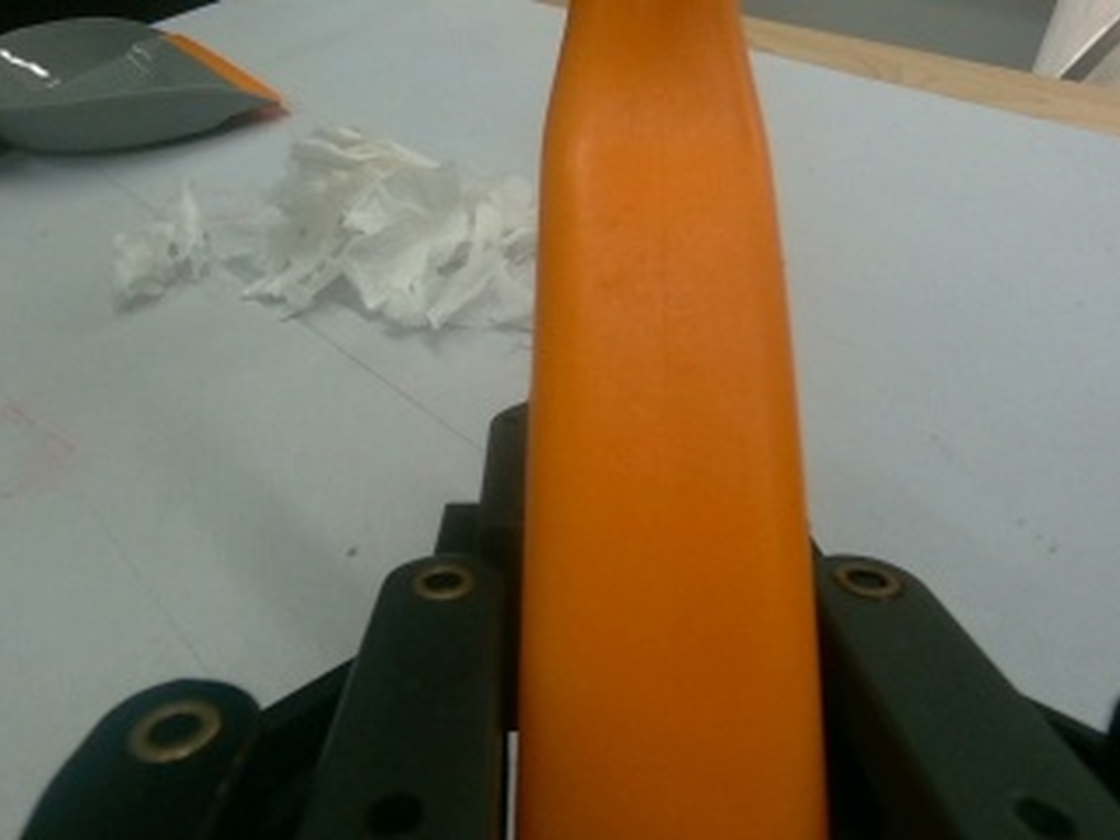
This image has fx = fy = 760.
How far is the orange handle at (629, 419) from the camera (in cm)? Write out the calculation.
True size ≈ 2.5 cm
Opposite edges: (533, 419), (796, 419)
Apparent size = 796 − 533 = 263 px
Depth = focal length × true size / apparent size = 760 × 2.5 / 263 = 7.2 cm
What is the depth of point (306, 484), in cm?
22.2
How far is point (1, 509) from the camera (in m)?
0.225
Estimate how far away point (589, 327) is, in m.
0.074
